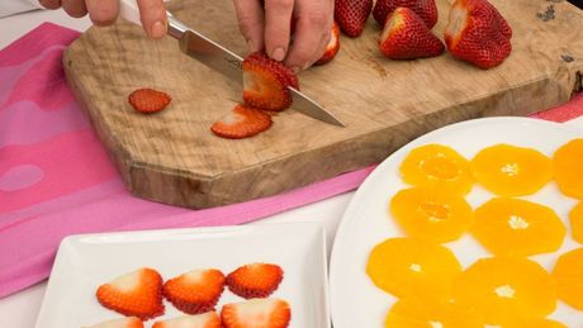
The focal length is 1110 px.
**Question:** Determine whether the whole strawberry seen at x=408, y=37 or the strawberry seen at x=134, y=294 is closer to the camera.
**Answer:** strawberry

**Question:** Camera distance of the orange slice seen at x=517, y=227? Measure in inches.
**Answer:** 31.0

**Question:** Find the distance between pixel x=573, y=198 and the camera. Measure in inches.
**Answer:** 32.3

